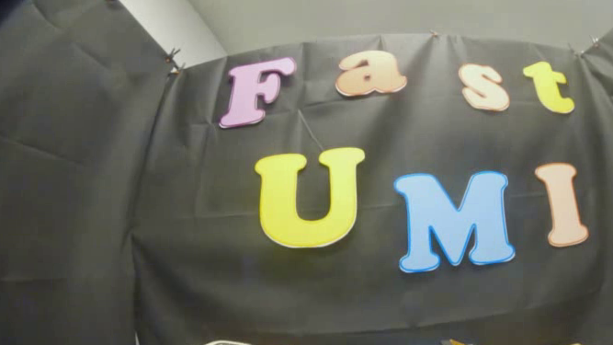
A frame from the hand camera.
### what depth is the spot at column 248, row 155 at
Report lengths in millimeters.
approx. 1013 mm

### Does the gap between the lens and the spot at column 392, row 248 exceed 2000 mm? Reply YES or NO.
NO

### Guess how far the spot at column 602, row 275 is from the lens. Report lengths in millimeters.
approx. 544 mm

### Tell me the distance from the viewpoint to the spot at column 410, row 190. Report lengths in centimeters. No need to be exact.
approx. 82 cm

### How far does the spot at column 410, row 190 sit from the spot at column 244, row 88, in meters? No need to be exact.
approx. 0.84 m

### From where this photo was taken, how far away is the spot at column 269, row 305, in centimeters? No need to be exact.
approx. 77 cm

